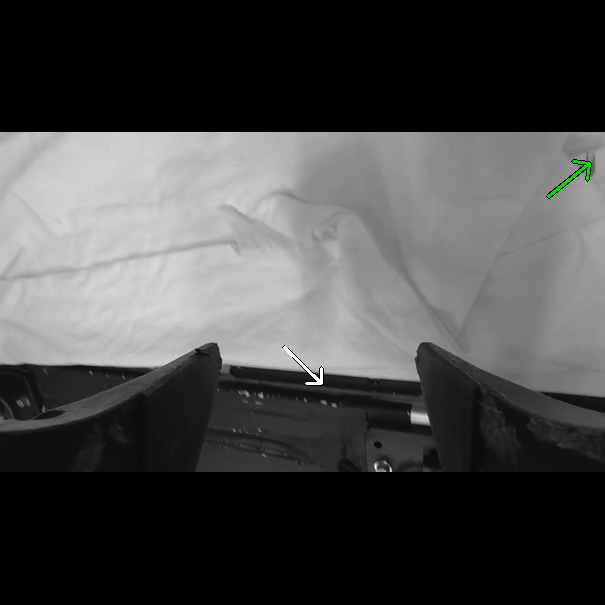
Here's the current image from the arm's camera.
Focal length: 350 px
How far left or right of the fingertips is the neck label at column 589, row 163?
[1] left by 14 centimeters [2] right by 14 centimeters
2
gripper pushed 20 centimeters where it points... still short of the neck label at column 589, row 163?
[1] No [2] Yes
1
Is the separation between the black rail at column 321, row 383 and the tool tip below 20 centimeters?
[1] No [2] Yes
2
